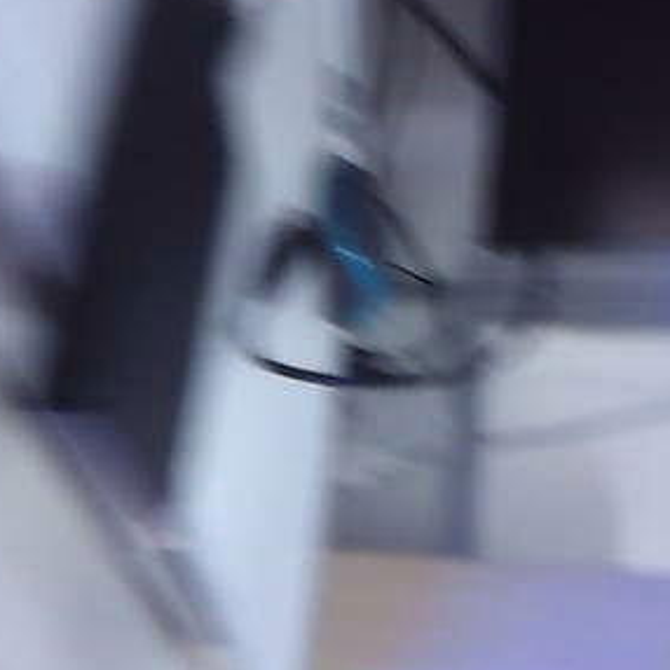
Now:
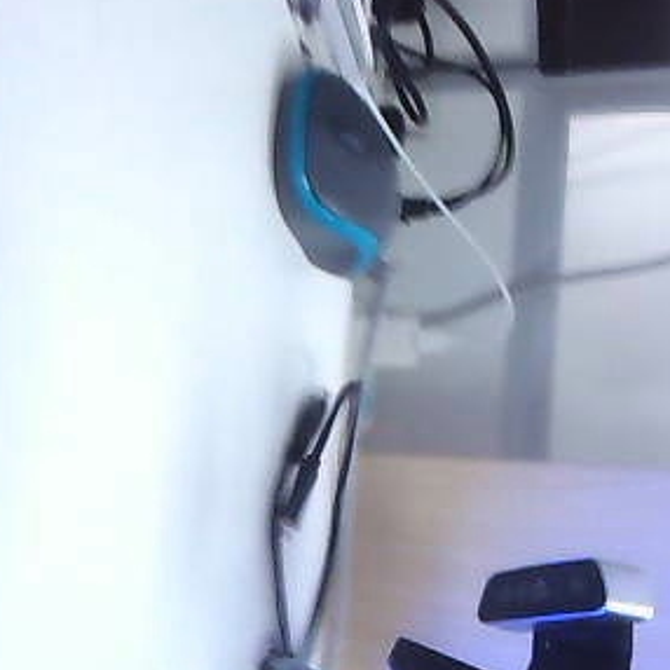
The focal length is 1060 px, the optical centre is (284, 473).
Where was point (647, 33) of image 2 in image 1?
[558, 222]
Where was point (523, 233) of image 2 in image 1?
[457, 409]
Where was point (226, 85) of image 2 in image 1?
[297, 151]
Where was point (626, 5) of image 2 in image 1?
[544, 199]
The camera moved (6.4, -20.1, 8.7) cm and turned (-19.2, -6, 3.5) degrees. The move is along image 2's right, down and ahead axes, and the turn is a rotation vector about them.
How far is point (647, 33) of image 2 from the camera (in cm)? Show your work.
Match in image 1: (558, 222)
Lens distortion: small
With the camera's turn undone = (558, 222) rotated by (19.2, 6, -3.5) degrees = (705, -246)
Parallax in y = -246 - 33 = -279 px
Pixels from centre = -246 - 473 = -719 px
Depth = (focal length × move down - pixels from centre × move ahead) / parallax = (1060 × (-20.1) - (-719) × 8.7) / (-279) = (-21306 - (-6255.3)) / (-279) = -15050.7 / (-279) = 53.9 cm
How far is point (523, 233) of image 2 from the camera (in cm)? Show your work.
Match in image 1: (457, 409)
Lens distortion: small
With the camera's turn undone = (457, 409) rotated by (19.2, 6, -3.5) degrees = (578, 8)
Parallax in y = 8 - 233 = -225 px
Pixels from centre = 8 - 473 = -465 px
Depth = (focal length × move down - pixels from centre × move ahead) / parallax = (1060 × (-20.1) - (-465) × 8.7) / (-225) = (-21306 - (-4045.5)) / (-225) = -17260.5 / (-225) = 76.7 cm
